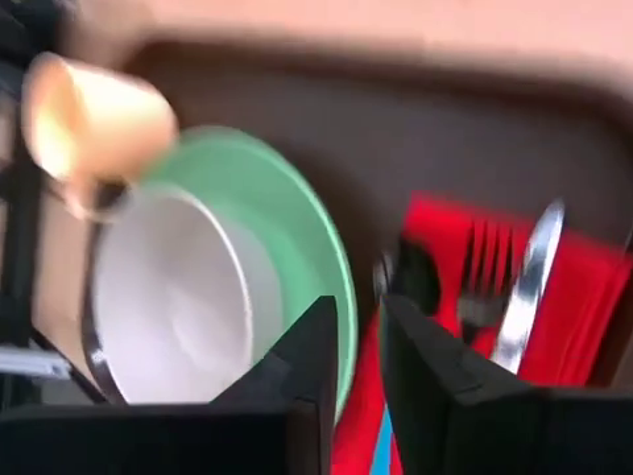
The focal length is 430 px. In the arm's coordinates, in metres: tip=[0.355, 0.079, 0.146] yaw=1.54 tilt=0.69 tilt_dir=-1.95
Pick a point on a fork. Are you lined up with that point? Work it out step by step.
Fork: pixel (484, 264)
Where the gripper would land, going straight down: (505, 244)
Error right in the picture: about -0.009 m
Error up in the picture: about -0.011 m
Picture right, in the arm's axes = (cos(yaw), sin(yaw)) = (cos(1.54), sin(1.54)) = (0.031, 1.000)
Picture up, in the arm's axes = (-sin(yaw), cos(yaw)) = (-1.000, 0.031)
Move = error right * picture right + error up * picture up = -0.009 * (0.031, 1.000) + (-0.011) * (-1.000, 0.031) = (0.011, -0.009) m
Goal = tip + move = (0.355, 0.079) + (0.011, -0.009) = (0.366, 0.070) m
Length of the move = sqrt(0.011^2 + (-0.009)^2) = 0.014 m
Lined up (within 0.02 m)? 0.014 < 0.02, so yes
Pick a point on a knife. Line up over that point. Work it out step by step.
Knife: pixel (533, 284)
Where the gripper would land, going straight down: (505, 244)
Error right in the picture: about 0.016 m
Error up in the picture: about -0.018 m
Picture right, in the arm's axes = (cos(yaw), sin(yaw)) = (cos(1.54), sin(1.54)) = (0.031, 1.000)
Picture up, in the arm's axes = (-sin(yaw), cos(yaw)) = (-1.000, 0.031)
Move = error right * picture right + error up * picture up = 0.016 * (0.031, 1.000) + (-0.018) * (-1.000, 0.031) = (0.018, 0.015) m
Goal = tip + move = (0.355, 0.079) + (0.018, 0.015) = (0.373, 0.094) m
Length of the move = sqrt(0.018^2 + 0.015^2) = 0.023 m
Lined up before moving (within 0.02 m)? 0.023 >= 0.02, so no
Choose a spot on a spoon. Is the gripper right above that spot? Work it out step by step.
Spoon: pixel (412, 280)
Where the gripper would land, going straight down: (505, 244)
Error right in the picture: about -0.044 m
Error up in the picture: about -0.022 m
Picture right, in the arm's axes = (cos(yaw), sin(yaw)) = (cos(1.54), sin(1.54)) = (0.031, 1.000)
Picture up, in the arm's axes = (-sin(yaw), cos(yaw)) = (-1.000, 0.031)
Move = error right * picture right + error up * picture up = -0.044 * (0.031, 1.000) + (-0.022) * (-1.000, 0.031) = (0.021, -0.045) m
Goal = tip + move = (0.355, 0.079) + (0.021, -0.045) = (0.376, 0.034) m
Length of the move = sqrt(0.021^2 + (-0.045)^2) = 0.050 m
Lined up (within 0.02 m)? 0.050 >= 0.02, so no
